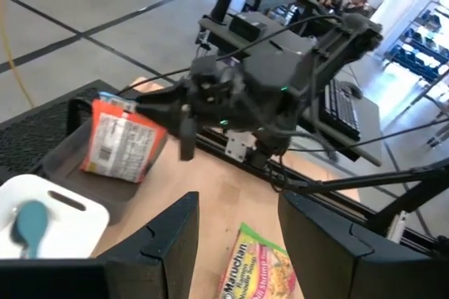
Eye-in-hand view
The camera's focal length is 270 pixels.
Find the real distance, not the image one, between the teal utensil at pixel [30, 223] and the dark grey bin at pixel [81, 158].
around 15.4 centimetres
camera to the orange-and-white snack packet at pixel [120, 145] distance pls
around 44.6 centimetres
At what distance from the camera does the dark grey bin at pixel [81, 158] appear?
around 49.5 centimetres
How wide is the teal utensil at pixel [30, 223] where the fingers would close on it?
around 4.2 centimetres
